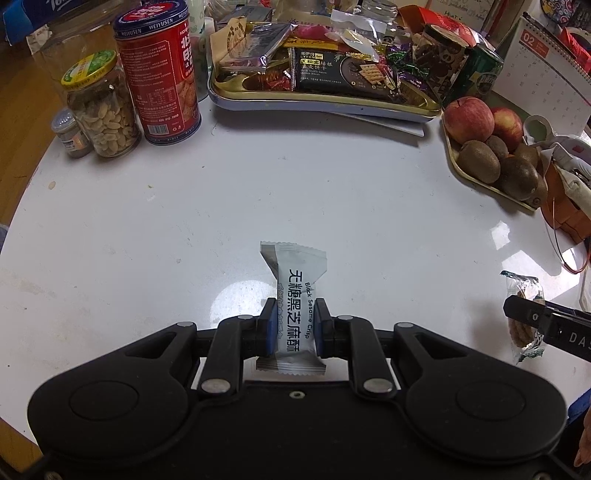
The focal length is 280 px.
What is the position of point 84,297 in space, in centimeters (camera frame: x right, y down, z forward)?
(-18.6, 5.0, 18.3)

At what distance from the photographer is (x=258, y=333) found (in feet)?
0.332

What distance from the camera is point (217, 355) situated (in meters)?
0.074

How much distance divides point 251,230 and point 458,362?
0.636 feet

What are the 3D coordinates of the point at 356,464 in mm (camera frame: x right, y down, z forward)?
(11, 41, 37)

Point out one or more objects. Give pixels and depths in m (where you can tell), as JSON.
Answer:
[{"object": "round white desk", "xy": [259, 192], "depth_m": 0.250}, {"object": "warm brown wooden floor", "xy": [22, 111]}]

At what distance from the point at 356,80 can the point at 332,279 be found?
20.5 cm

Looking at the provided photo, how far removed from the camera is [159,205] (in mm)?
231

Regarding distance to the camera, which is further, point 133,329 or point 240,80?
point 240,80

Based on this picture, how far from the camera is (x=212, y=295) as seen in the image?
0.203 m

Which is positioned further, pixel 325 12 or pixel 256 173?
pixel 325 12

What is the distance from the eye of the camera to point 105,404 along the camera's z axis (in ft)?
0.141

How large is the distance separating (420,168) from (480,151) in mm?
83

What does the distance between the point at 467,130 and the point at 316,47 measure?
21.3cm

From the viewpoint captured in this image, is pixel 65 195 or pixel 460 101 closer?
pixel 65 195

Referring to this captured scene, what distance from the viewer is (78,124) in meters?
0.193

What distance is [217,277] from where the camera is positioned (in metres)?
0.210

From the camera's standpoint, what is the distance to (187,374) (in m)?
0.076
